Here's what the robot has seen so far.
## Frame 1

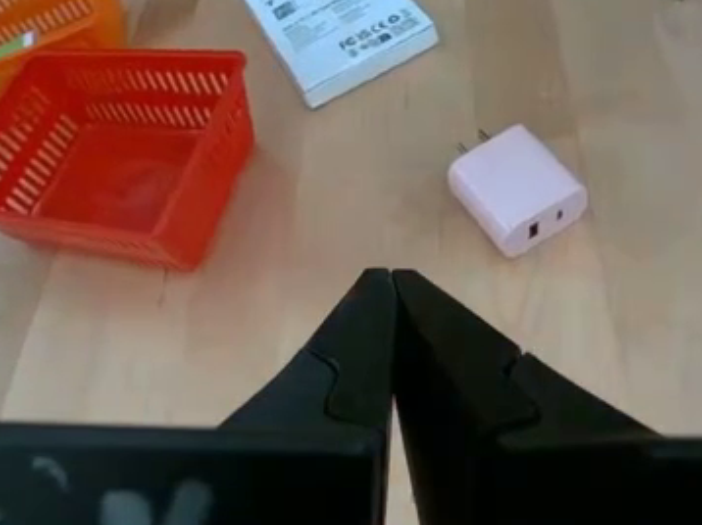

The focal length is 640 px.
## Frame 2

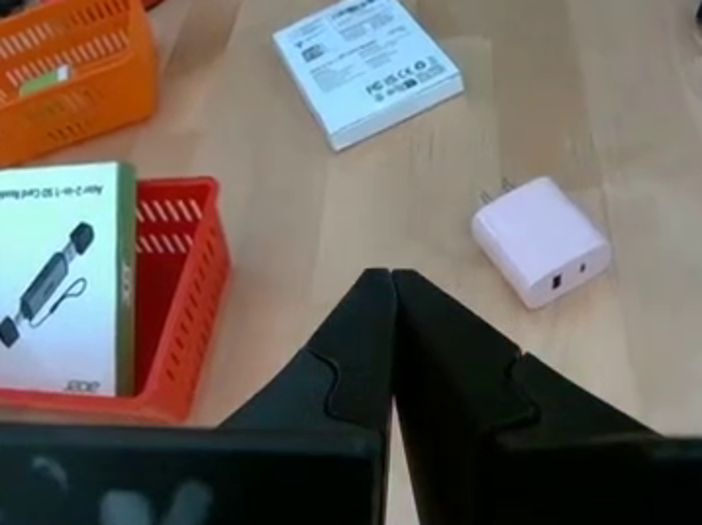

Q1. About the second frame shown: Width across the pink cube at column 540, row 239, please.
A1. 44 mm

